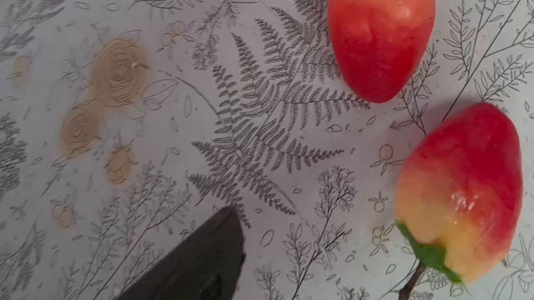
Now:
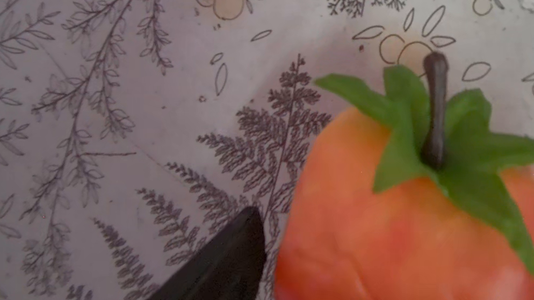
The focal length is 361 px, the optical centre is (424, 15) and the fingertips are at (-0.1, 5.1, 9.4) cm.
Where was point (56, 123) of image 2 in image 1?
out of view
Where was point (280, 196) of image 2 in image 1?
[323, 22]
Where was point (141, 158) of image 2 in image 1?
[259, 4]
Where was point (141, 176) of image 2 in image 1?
[257, 13]
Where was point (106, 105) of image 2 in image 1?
out of view
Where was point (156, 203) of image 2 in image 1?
[263, 25]
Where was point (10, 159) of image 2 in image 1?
[195, 4]
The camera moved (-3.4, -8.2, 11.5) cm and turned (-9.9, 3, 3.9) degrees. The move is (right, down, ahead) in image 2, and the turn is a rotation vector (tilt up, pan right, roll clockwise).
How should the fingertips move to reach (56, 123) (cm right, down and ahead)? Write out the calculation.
In image 1: out of view, so can't triangulate
Estimated depth: about 11.7 cm
Right of the camera: about -12.0 cm
Down from the camera: about 3.3 cm
Offset = (right, down, depth) - fingertips = (-12.0, 3.3, 11.7) - (-0.1, 5.1, 9.4) = (-11.9, -1.8, 2.3) cm
Is that point where the fingertips would close? no
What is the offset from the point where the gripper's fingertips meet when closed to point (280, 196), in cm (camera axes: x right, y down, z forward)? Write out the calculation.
In image 1: (323, 22)
Lens distortion: small
Without the rotation = (323, 22) rotated by (9.9, -3, -3.9) degrees = (300, -33)
Parallax in y = -33 - 196 = -229 px
Pixels from centre = -33 - 15 = -48 px
Depth = (focal length * move down - pixels from centre * move ahead) / parallax = (361 * (-8.2) - (-48) * 11.5) / (-229) = (-2960.2 - (-552)) / (-229) = -2408.2 / (-229) = 10.5 cm
Right of the camera: about -4.2 cm
Down from the camera: about 4.9 cm
Offset = (right, down, depth) - fingertips = (-4.2, 4.9, 10.5) - (-0.1, 5.1, 9.4) = (-4.1, -0.2, 1.1) cm
Is that point where the fingertips would close? maybe
